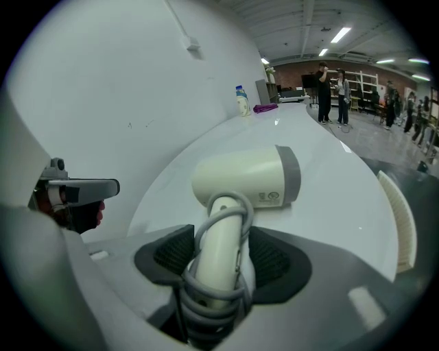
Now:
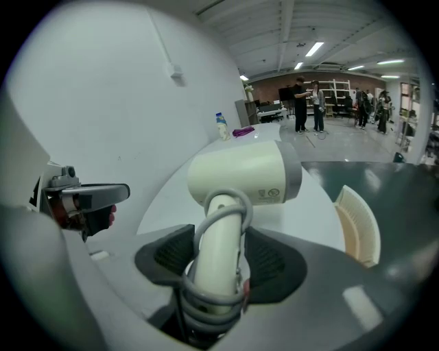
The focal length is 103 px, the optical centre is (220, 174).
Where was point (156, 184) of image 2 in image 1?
[166, 156]
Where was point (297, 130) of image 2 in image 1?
[320, 120]
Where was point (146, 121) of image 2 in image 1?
[159, 90]
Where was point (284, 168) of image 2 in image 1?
moved
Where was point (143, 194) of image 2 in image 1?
[152, 165]
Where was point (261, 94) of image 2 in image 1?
[283, 80]
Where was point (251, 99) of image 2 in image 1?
[272, 81]
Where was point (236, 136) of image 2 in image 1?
[258, 112]
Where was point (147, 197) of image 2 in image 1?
[157, 169]
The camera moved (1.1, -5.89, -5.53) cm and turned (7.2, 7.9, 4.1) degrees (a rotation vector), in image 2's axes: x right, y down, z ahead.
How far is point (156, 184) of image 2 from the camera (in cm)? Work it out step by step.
Same point in image 1: (166, 156)
Lens distortion: too large to triangulate
Estimated depth ~ 46.6 cm
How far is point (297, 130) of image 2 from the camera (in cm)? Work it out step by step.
Same point in image 1: (320, 120)
Lens distortion: too large to triangulate
Estimated depth ~ 291.3 cm
